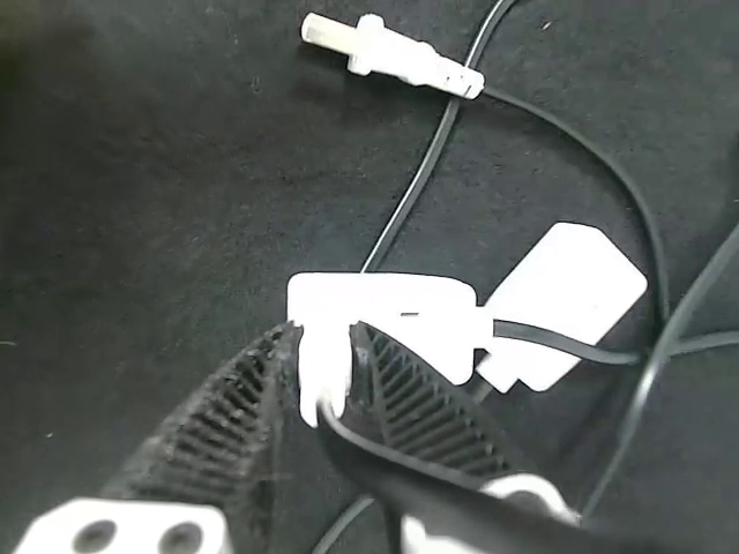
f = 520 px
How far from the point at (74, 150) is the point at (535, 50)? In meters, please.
About 0.141 m apart.
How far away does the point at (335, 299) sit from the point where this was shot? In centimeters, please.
13.8 cm, roughly.
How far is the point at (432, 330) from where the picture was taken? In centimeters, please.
Looks like 13.8 cm.
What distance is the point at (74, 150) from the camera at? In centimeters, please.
15.1 cm or so.
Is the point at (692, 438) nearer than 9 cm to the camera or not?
no
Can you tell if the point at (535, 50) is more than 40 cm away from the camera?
no
